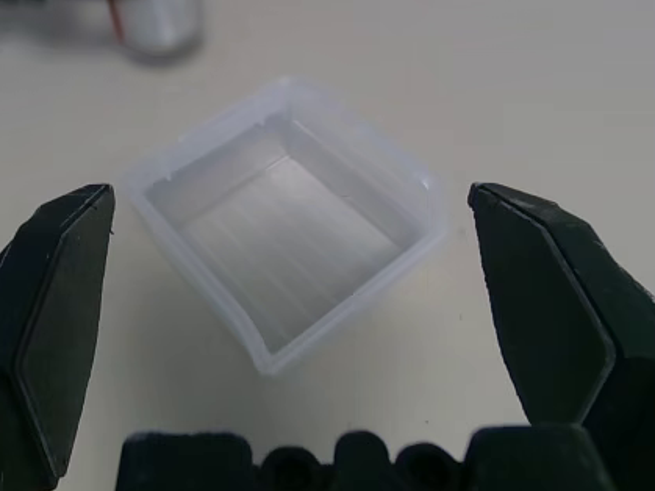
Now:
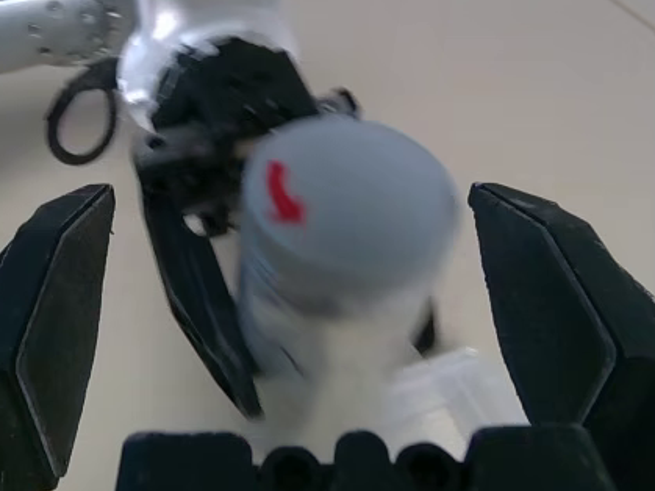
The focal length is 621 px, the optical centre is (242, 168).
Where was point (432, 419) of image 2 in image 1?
[285, 177]
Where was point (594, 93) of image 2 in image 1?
out of view
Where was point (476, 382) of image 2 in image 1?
[312, 126]
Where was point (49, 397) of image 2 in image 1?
on the gripper
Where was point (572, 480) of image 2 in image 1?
on the gripper
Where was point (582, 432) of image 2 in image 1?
on the gripper
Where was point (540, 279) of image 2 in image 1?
on the gripper
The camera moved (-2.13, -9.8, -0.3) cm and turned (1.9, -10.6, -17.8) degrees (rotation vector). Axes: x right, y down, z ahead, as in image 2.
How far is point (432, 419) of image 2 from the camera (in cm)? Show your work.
Match in image 1: (285, 177)
Lens distortion: small
Without the rotation = (285, 177) rotated by (-1.9, 10.6, 17.8) degrees = (393, 229)
Parallax in y = 229 − 419 = -190 px
Pixels from centre = 229 − 168 = 61 px
Depth = (focal length × move down − pixels from centre × move ahead) ÷ parallax = (621 × (-9.8) − 61 × (-0.3)) ÷ (-190) = (-6085.8 − (-18.3)) ÷ (-190) = -6067.5 ÷ (-190) = 31.9 cm
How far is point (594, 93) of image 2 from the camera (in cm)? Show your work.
Match in image 1: out of view, so can't triangulate
Depth ≈ 51.3 cm
